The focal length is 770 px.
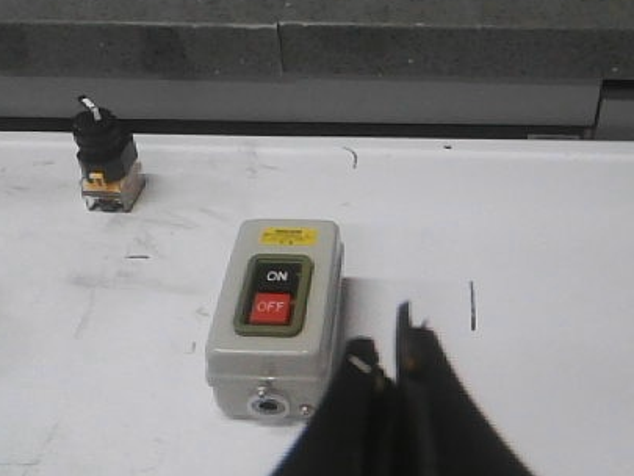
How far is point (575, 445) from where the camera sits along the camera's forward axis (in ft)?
1.212

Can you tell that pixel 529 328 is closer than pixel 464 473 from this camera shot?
No

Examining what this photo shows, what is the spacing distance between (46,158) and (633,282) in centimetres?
40.9

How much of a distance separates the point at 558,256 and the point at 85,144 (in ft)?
0.984

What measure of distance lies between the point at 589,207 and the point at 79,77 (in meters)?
0.365

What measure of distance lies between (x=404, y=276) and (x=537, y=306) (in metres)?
0.079

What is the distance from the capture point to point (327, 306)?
1.255 feet

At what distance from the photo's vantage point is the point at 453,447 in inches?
3.19

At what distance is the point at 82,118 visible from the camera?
0.489 metres

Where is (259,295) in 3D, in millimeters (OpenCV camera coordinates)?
(-28, 28, 382)

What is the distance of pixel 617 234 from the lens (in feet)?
1.551

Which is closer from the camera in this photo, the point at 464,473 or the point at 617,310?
the point at 464,473

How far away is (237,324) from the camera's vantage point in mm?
369

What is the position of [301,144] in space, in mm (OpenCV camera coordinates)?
(-12, -69, 566)

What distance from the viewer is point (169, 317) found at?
45.0 centimetres

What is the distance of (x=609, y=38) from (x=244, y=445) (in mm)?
331

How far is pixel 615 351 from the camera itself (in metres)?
0.407

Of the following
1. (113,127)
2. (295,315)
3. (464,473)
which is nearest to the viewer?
(464,473)

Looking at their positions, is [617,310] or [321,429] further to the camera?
[617,310]

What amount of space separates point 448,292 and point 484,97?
16.7 cm

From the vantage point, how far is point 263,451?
1.250 feet

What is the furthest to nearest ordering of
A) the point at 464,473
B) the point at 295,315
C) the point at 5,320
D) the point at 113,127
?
the point at 113,127 > the point at 5,320 > the point at 295,315 > the point at 464,473

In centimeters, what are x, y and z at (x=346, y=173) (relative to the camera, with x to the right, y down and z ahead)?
(2.1, -4.6, 53.9)
